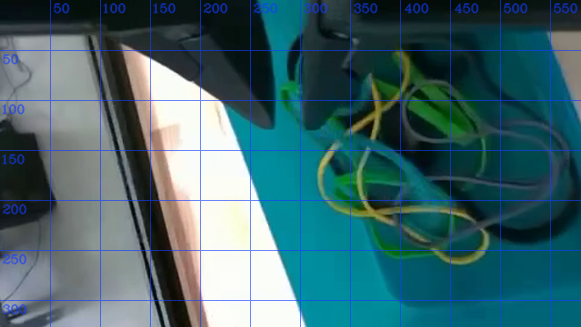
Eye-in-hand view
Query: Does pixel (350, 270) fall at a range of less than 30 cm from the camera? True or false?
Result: True.
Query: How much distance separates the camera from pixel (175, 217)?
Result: 32.3 cm.
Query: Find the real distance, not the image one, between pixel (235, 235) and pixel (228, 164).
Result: 5.3 cm.
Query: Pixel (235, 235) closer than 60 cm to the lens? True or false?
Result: True.
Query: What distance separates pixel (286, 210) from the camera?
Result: 18.1 cm.
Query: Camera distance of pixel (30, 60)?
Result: 222.7 cm.
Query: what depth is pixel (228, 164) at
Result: 27.9 cm.
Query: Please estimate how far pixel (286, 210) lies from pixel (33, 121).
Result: 261.7 cm.
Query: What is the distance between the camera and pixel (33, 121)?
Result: 232.3 cm.
